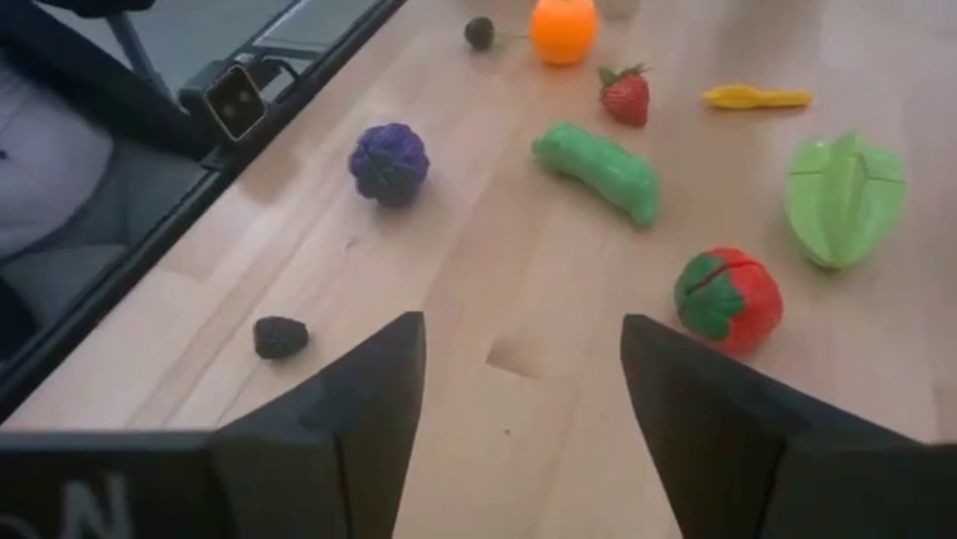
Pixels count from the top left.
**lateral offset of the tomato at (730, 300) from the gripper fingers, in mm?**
97 to the right

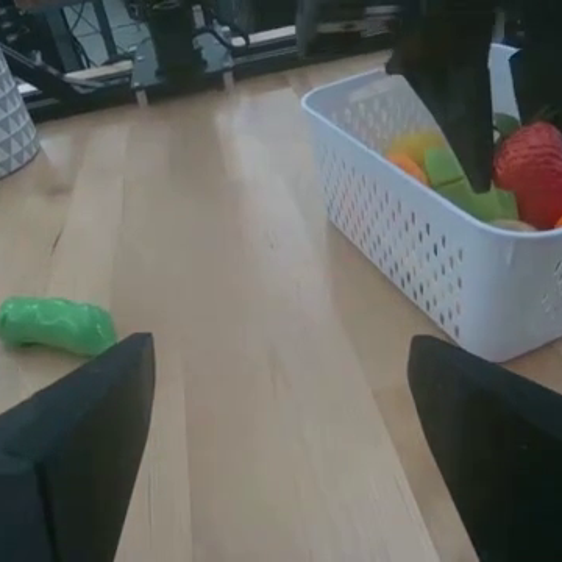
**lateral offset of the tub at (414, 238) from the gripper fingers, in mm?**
78 to the right

